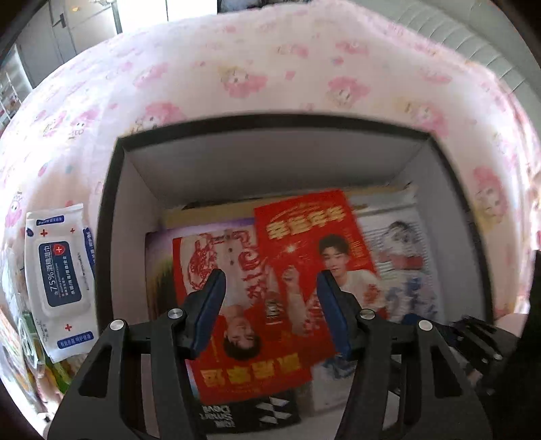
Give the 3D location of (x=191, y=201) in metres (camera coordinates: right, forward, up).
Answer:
(-0.068, 0.174, 0.018)

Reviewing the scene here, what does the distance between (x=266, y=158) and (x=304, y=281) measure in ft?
0.305

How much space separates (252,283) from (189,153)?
0.099 m

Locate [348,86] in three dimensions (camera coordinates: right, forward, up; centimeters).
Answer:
(13.7, 28.7, 23.3)

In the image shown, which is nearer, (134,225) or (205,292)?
(205,292)

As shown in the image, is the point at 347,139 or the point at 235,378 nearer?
the point at 235,378

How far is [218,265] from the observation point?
0.146 meters

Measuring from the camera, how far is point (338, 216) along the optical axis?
0.169m

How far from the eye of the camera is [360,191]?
195 mm

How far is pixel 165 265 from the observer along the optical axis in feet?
0.463

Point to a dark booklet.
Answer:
(243, 413)

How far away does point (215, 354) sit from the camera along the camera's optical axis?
0.122 m

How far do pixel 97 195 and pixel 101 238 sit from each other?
0.154 meters

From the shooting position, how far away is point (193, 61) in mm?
285

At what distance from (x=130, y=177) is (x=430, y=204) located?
288mm

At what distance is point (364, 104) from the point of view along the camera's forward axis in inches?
10.55

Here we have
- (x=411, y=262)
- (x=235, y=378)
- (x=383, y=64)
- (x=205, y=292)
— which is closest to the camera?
(x=205, y=292)

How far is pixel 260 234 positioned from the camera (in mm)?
159
